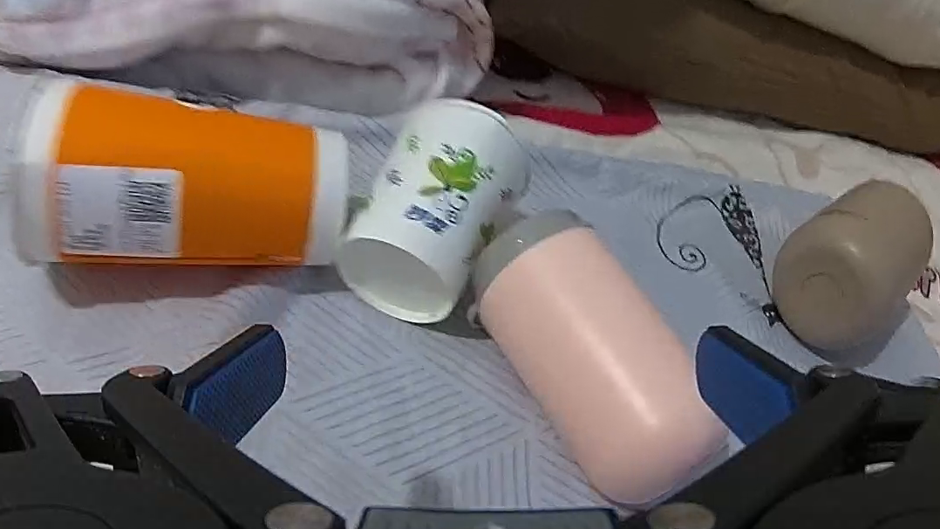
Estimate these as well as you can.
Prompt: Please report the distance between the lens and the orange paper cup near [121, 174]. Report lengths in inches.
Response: Roughly 8.7 inches

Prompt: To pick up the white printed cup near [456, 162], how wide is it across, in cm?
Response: Roughly 5.4 centimeters

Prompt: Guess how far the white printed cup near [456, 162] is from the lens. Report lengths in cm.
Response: Roughly 28.1 centimeters

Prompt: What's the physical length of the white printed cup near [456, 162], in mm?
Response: Roughly 104 millimeters

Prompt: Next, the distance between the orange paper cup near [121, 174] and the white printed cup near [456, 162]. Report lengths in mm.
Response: Roughly 140 millimeters

